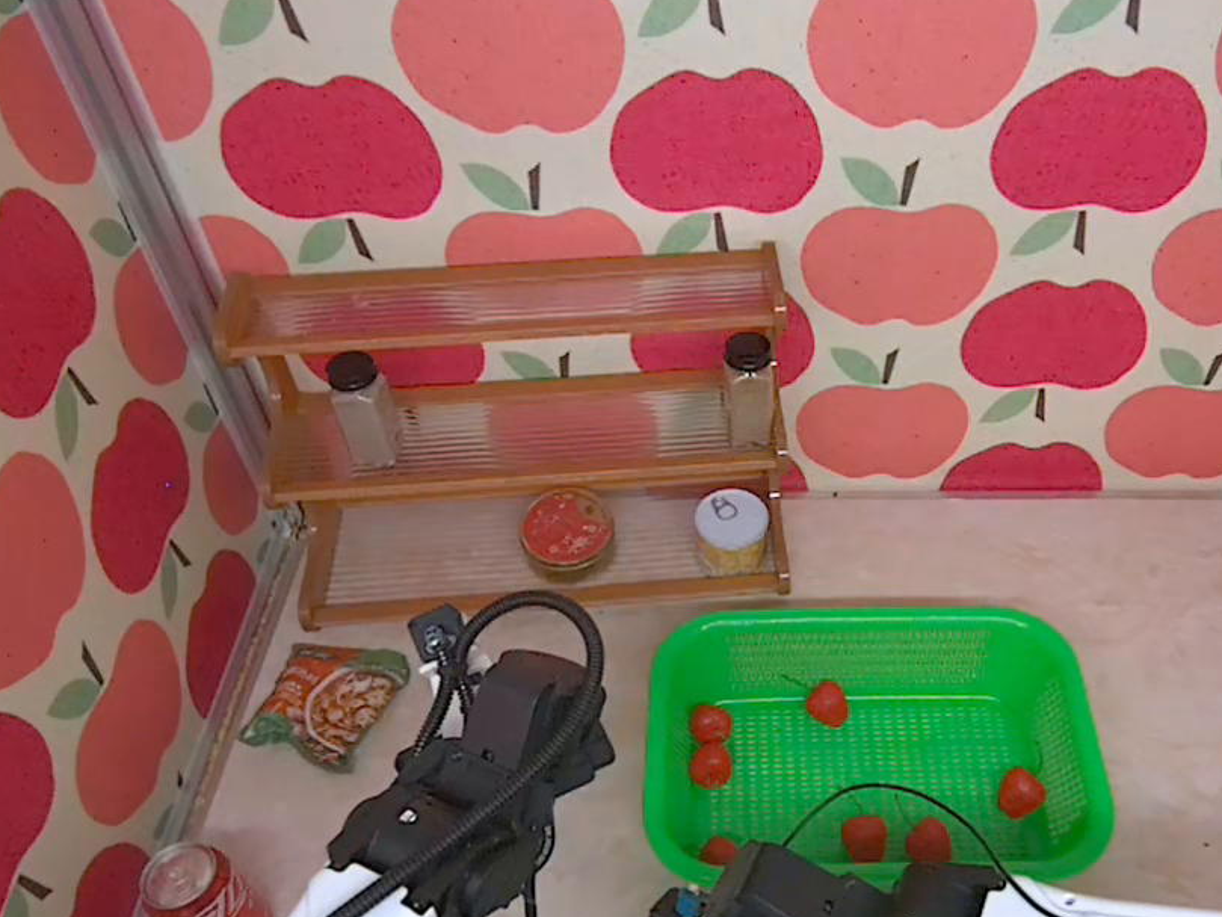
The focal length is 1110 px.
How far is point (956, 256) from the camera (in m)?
1.06
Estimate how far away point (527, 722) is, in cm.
59.1
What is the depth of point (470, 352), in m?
1.12
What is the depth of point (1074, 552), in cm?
117.9
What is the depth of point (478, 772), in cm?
60.2
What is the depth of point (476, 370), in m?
1.15
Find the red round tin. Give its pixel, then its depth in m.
(564, 535), 1.140 m
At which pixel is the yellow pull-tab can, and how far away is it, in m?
(733, 526), 1.125 m
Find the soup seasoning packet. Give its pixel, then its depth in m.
(328, 701), 1.042 m
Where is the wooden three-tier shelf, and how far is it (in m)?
(523, 431), 1.184 m
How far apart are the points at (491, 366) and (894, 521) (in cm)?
46.0
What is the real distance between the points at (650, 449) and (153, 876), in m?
0.63
